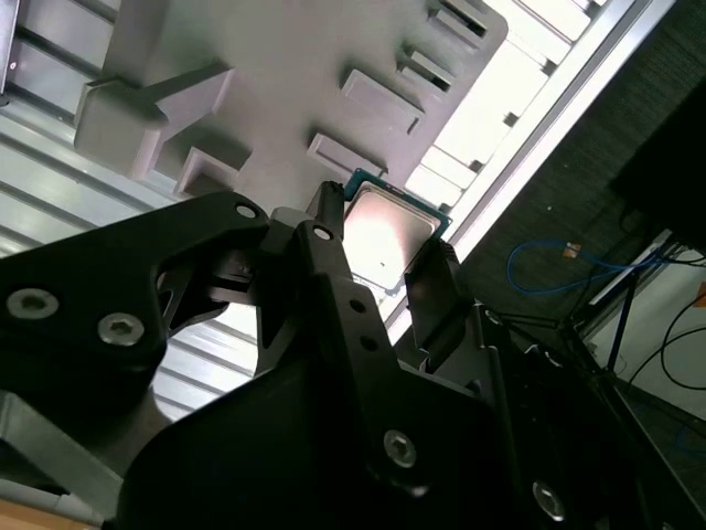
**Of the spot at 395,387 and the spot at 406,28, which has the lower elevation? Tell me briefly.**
It's the spot at 406,28.

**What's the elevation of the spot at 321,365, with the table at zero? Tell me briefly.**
It's 254 millimetres up.

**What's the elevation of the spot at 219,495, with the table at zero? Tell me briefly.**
Its height is 282 millimetres.

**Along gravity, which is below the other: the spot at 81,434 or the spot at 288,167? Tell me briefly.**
It's the spot at 288,167.

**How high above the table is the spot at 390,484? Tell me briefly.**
It's 279 millimetres up.

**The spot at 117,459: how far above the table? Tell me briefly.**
It's 276 millimetres up.

